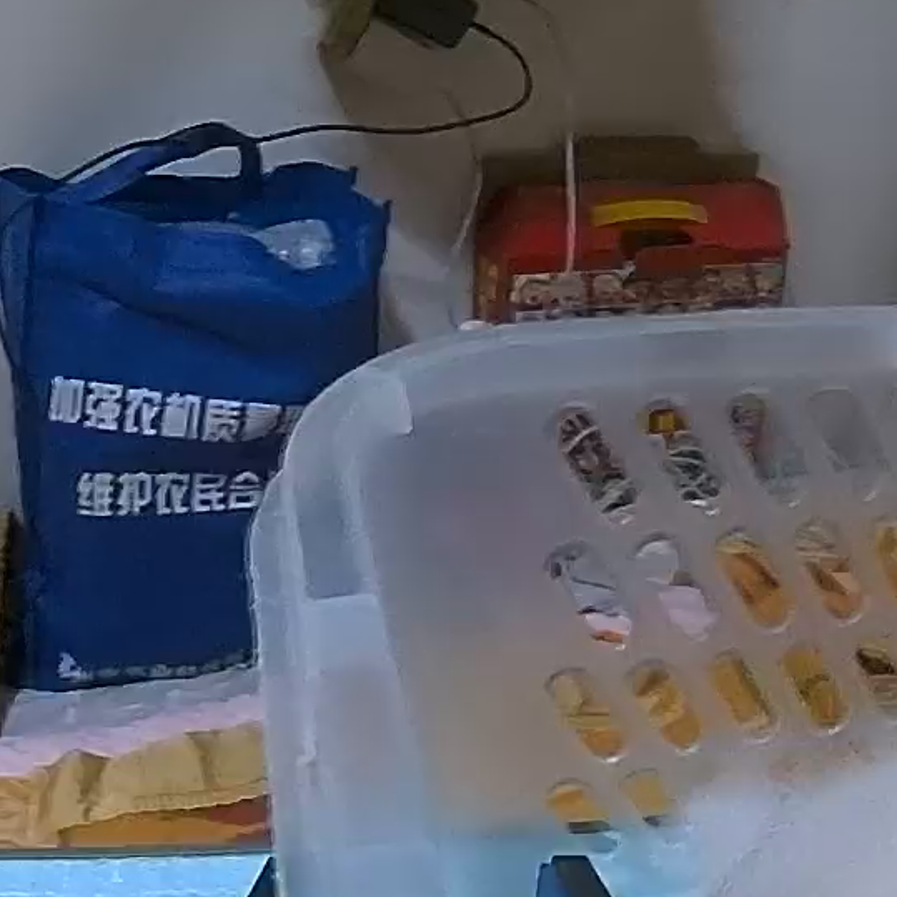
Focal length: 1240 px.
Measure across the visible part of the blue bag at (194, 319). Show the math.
Actual size ~ 36.2 cm
Edge pixels: (180, 132), (220, 666)
Size in pixels = sqrt((220 - 180)**2 + (666 - 132)**2) = 535 px
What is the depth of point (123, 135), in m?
0.78
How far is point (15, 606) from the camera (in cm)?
83.3
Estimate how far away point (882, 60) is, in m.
0.93
